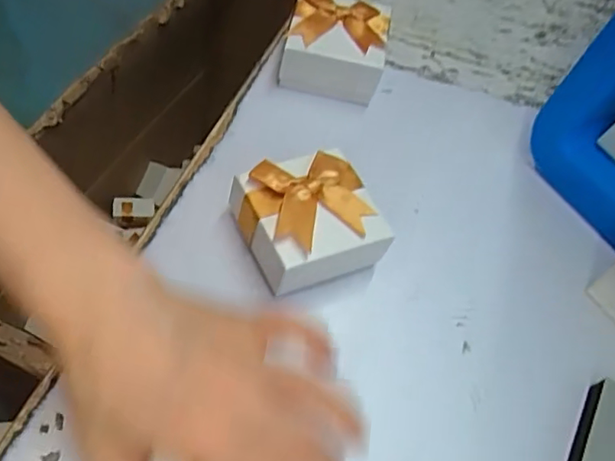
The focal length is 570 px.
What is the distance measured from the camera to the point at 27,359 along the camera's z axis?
1.638 ft

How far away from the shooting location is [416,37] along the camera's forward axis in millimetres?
495

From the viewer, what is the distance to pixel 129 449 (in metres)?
0.22

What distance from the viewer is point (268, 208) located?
32.2 centimetres

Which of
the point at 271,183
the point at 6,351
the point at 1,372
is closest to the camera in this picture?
the point at 271,183

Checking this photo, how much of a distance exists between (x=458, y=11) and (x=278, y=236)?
1.022 ft

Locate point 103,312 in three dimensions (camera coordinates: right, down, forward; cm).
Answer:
(-8.4, 3.3, 22.1)

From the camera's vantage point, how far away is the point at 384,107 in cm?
44.7

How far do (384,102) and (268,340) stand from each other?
0.26 m

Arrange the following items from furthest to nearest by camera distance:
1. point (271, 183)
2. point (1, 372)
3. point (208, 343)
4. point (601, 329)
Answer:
point (1, 372), point (601, 329), point (271, 183), point (208, 343)

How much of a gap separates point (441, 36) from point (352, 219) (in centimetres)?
24.0

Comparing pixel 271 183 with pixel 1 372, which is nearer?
pixel 271 183

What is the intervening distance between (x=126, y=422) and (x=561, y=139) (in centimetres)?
34.3

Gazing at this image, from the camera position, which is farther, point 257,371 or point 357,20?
point 357,20

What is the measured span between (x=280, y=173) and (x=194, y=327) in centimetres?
12.4

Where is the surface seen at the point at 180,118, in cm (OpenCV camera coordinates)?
(-23.5, -20.3, 103.4)

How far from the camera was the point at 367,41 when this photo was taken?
0.42 metres

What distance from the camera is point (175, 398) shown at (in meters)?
0.22

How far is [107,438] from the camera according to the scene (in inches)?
8.53

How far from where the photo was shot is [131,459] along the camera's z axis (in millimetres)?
220

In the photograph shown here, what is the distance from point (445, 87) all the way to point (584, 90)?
3.95 inches

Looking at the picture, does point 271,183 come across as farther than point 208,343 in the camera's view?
Yes

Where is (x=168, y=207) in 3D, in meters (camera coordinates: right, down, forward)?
(-0.089, -0.014, 0.352)
